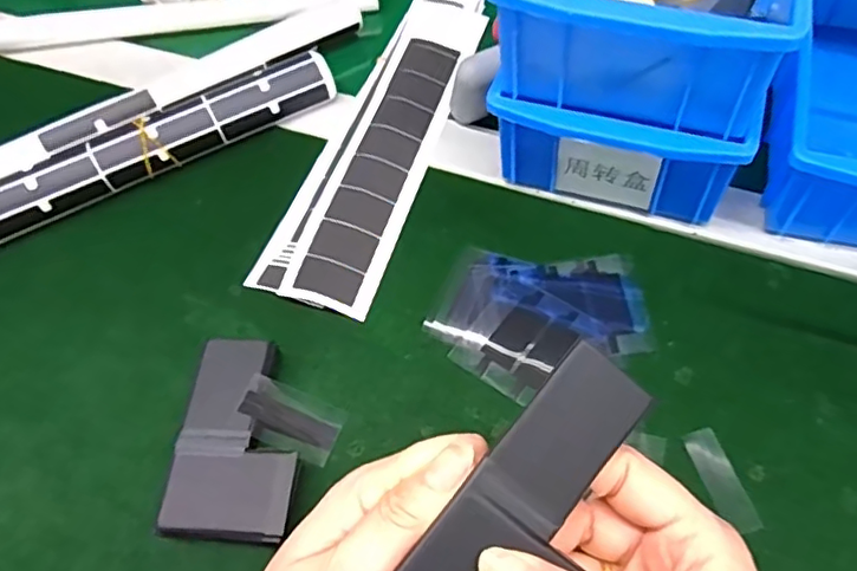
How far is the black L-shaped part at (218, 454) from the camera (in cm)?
32.0
